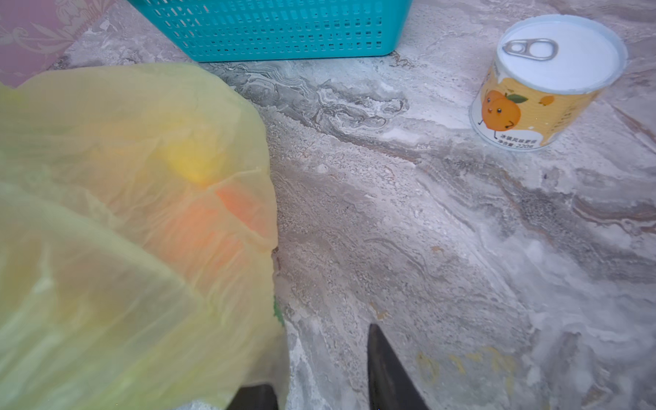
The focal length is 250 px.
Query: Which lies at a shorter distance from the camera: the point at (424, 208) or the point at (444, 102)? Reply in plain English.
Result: The point at (424, 208) sits closer.
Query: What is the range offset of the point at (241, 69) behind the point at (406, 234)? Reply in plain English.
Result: The point at (241, 69) is 12.1 centimeters farther back.
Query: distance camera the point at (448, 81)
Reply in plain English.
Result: Depth: 25.6 centimeters.
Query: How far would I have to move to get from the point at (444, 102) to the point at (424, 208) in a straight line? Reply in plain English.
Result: About 11.2 centimeters apart.
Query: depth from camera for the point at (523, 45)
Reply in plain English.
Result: The depth is 18.1 centimeters.
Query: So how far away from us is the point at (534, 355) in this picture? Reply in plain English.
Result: I'd estimate 15.8 centimeters.
